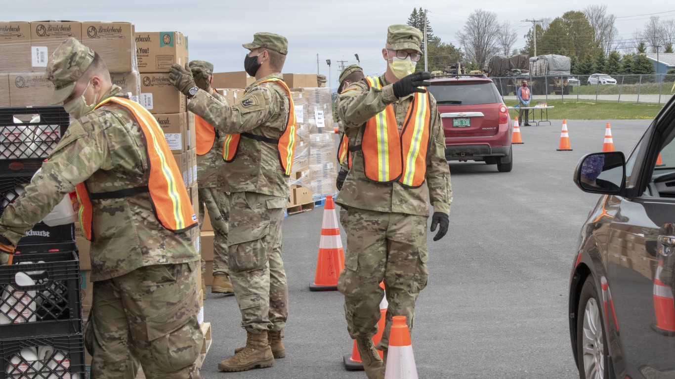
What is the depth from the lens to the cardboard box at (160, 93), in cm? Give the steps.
Edge pixels: (139, 99), (186, 99)
Actual size across the view ≈ 31.2 cm
Size in the image = 186 - 139 = 47 px
Focal length ≈ 760 px
Distance from the camera = focal length · actual size / size in the image = 760 · 31.2 / 47 = 504.5 cm
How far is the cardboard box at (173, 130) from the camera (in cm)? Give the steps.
Edge pixels: (175, 113), (175, 153)
Actual size across the view ≈ 27.5 cm
Size in the image = 153 - 113 = 40 px
Distance from the camera = focal length · actual size / size in the image = 760 · 27.5 / 40 = 522.5 cm
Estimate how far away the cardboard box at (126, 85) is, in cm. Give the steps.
Edge pixels: (111, 79), (140, 79)
Actual size across the view ≈ 17.2 cm
Size in the image = 140 - 111 = 29 px
Distance from the camera = focal length · actual size / size in the image = 760 · 17.2 / 29 = 450.8 cm
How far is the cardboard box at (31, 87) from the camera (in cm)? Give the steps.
Edge pixels: (9, 88), (54, 88)
Actual size across the view ≈ 25.9 cm
Size in the image = 54 - 9 = 45 px
Distance from the camera = focal length · actual size / size in the image = 760 · 25.9 / 45 = 437.4 cm
